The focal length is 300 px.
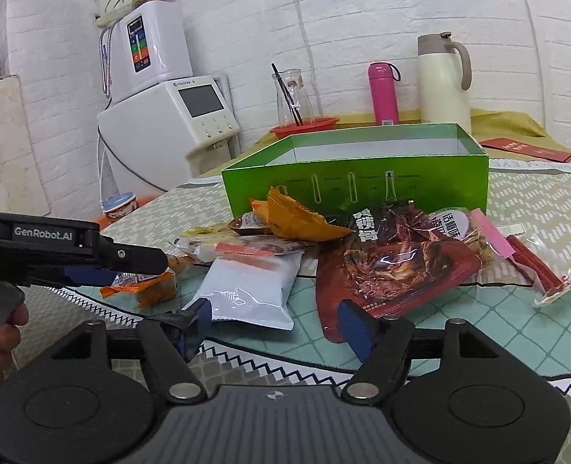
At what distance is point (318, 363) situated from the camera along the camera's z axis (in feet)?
0.517

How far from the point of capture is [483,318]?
153 mm

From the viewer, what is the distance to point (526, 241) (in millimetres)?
203

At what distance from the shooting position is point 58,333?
0.211 meters

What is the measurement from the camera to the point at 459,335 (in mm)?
78

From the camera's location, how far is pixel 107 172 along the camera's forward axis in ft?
3.312

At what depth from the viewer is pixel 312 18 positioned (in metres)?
0.705

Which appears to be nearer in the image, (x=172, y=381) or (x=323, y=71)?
(x=172, y=381)

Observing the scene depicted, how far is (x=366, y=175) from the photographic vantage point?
10.57 inches

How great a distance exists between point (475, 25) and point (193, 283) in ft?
2.857

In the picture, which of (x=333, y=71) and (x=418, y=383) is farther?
(x=333, y=71)

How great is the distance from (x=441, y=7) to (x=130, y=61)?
92.4cm

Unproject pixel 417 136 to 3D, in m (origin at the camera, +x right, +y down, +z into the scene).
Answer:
(0.201, -0.143, 0.412)

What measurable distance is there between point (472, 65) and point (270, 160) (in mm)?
635

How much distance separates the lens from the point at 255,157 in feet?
1.308

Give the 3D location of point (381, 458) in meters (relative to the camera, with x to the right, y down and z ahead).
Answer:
(0.016, 0.037, 0.037)

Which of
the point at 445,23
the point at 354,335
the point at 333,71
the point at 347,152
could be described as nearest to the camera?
the point at 354,335

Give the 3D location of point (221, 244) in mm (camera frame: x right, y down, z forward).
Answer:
(-50, 10, 237)

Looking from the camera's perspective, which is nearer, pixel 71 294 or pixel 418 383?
pixel 418 383

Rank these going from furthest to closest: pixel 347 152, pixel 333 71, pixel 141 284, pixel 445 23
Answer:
pixel 333 71 → pixel 445 23 → pixel 347 152 → pixel 141 284

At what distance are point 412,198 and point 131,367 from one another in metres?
0.264

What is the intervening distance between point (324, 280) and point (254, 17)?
0.894 m

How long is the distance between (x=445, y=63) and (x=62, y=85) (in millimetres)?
1225
